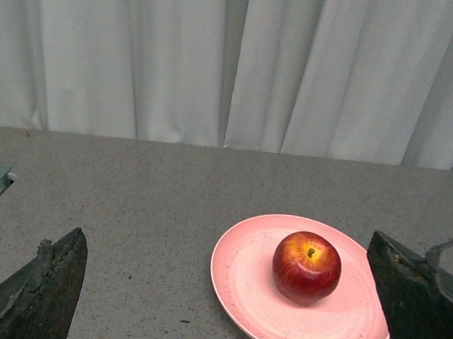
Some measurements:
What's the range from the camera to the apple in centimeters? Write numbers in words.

thirty-eight centimetres

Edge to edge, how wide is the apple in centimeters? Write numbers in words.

eight centimetres

